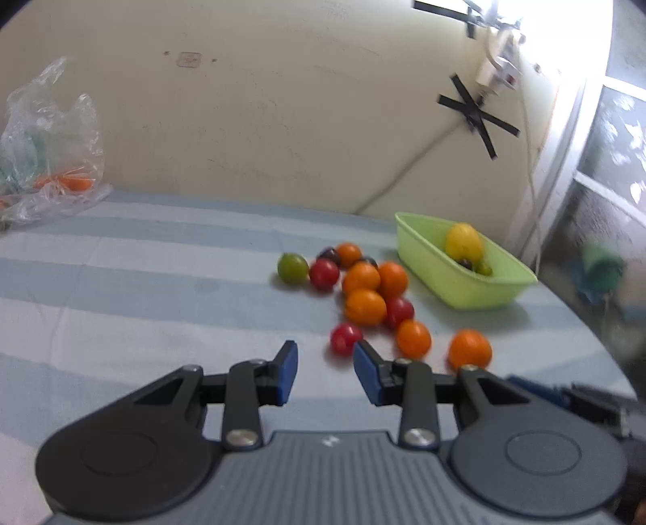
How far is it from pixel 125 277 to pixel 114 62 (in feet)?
1.14

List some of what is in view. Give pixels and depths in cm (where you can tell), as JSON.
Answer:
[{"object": "light green tub", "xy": [484, 288], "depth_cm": 28.5}, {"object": "clear plastic bag", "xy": [52, 141]}, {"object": "yellow fruit", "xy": [464, 241], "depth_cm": 39.0}]

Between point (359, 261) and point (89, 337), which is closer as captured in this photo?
point (89, 337)

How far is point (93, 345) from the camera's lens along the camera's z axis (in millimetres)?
159

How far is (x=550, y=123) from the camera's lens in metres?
0.50

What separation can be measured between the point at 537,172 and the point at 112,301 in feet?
2.65

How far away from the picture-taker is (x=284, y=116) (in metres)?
0.40

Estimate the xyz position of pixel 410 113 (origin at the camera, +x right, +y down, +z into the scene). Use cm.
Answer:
(13.6, -27.8, 44.3)

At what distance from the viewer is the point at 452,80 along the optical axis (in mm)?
417

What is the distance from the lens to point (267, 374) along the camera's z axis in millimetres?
100

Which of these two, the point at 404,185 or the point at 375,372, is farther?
the point at 404,185

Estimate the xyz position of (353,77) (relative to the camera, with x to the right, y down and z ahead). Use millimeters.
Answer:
(36, -307, 389)

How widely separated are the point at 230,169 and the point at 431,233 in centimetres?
32.2

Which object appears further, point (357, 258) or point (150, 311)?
point (357, 258)

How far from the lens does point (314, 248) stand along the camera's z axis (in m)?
0.36

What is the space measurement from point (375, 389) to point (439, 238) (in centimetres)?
37.9

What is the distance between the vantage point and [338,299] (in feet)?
0.93

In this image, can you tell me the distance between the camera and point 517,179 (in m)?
0.58
